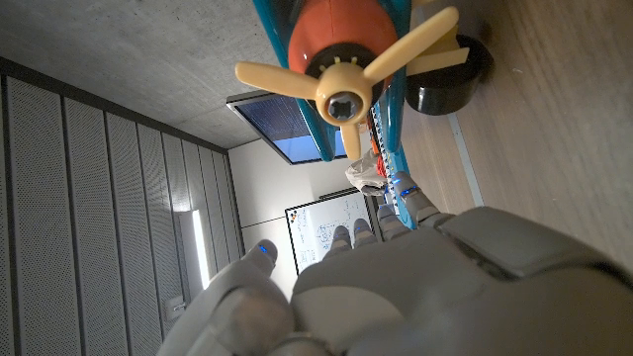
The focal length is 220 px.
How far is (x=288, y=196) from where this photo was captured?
2371 millimetres

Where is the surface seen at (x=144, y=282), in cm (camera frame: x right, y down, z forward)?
(-105.9, 52.6, 134.4)

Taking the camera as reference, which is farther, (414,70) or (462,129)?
(462,129)

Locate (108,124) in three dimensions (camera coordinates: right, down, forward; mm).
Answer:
(-1316, -375, 1378)

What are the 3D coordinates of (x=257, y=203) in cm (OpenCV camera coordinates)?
(-66.4, 14.5, 243.1)

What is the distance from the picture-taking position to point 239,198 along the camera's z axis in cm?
247.6

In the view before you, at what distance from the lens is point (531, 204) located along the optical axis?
164 mm

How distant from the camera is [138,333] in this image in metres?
1.244

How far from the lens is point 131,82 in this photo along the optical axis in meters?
1.322

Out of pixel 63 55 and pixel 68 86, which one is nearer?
pixel 63 55

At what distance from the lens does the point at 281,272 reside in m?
2.276

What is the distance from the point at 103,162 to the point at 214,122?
0.848 m

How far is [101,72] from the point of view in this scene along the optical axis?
1209 mm

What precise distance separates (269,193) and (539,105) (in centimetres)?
237.8

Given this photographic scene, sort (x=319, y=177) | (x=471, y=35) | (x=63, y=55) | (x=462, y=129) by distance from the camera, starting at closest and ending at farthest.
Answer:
1. (x=471, y=35)
2. (x=462, y=129)
3. (x=63, y=55)
4. (x=319, y=177)

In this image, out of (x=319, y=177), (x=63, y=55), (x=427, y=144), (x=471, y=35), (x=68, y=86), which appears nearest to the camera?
(x=471, y=35)

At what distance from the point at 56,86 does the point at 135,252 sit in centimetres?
92.3

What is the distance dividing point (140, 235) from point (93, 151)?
0.517m

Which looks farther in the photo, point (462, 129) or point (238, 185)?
point (238, 185)

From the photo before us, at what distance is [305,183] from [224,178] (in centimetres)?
87.6

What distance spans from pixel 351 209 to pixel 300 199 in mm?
611

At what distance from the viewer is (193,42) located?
3.833 feet

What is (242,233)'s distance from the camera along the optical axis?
241.7cm
